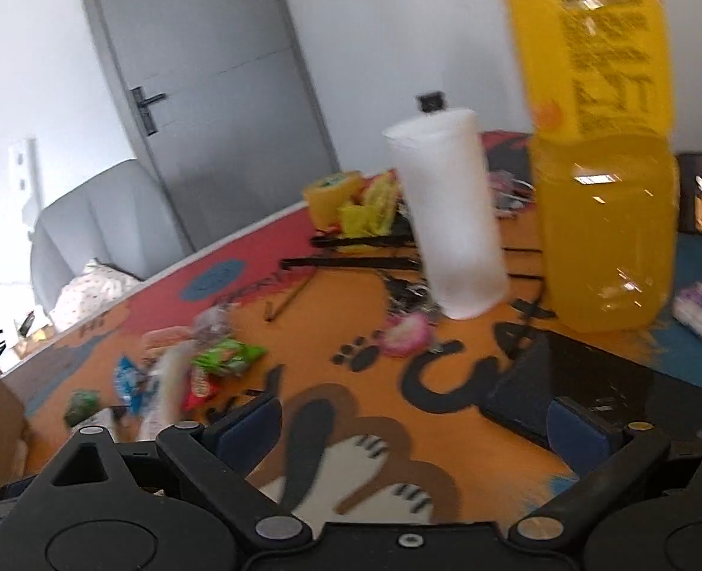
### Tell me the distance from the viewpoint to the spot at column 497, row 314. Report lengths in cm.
about 32.5 cm

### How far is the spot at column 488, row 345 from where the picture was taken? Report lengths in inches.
about 11.8 in

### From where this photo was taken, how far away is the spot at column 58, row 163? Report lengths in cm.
about 169.7 cm

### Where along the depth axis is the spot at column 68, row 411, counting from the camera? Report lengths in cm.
about 35.8 cm

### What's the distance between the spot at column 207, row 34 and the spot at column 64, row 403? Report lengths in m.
about 1.846 m

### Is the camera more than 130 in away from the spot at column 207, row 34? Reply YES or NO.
NO

